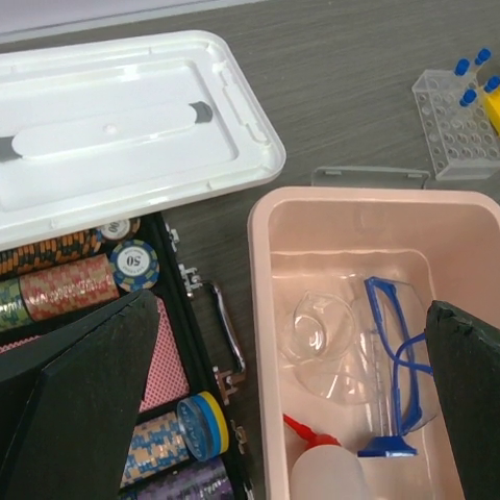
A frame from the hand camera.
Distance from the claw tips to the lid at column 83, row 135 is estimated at 361 millimetres.
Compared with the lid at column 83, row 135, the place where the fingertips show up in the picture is lower.
